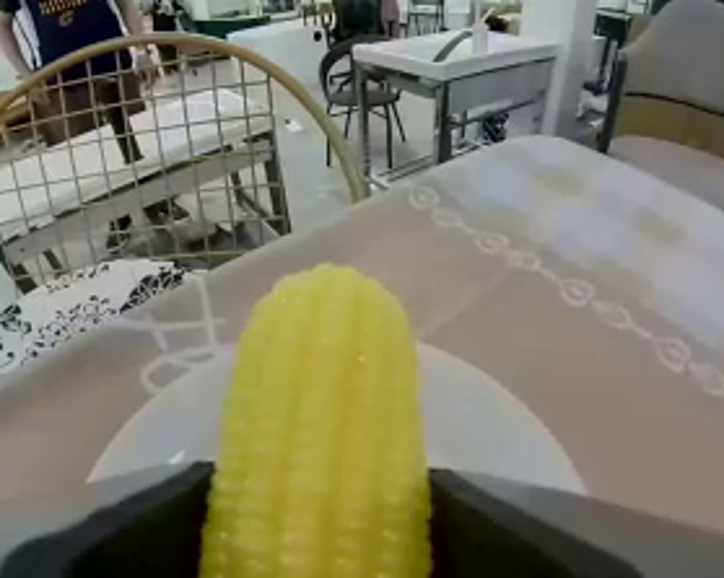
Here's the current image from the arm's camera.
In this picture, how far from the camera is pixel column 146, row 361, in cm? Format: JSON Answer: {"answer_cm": 14.5}
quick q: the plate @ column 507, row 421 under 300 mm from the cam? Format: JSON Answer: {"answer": true}
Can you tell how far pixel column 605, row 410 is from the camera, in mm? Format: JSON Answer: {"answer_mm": 129}
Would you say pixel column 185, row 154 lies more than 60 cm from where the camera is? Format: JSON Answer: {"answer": true}
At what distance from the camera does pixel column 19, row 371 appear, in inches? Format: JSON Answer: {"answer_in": 5.4}
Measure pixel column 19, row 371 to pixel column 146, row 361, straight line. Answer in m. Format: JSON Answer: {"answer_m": 0.069}
